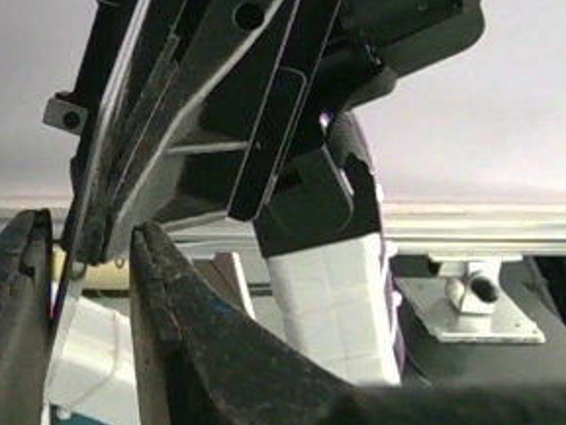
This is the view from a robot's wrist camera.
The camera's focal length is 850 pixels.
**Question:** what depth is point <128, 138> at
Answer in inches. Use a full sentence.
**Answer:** Measured from the camera, point <128, 138> is 8.2 in away.

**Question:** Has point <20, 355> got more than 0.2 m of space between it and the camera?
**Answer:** No.

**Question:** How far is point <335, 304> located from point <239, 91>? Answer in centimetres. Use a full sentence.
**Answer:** A string stretched from point <335, 304> to point <239, 91> would measure 21.1 cm.

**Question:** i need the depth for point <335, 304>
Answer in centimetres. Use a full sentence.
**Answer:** The camera is separated from point <335, 304> by 44.9 cm.

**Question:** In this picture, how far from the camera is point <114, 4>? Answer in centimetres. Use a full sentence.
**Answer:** Point <114, 4> sits 25.9 cm from the camera.

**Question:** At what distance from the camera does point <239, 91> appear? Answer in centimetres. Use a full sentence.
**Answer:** From the viewpoint of this photo, point <239, 91> is 25.8 cm away.

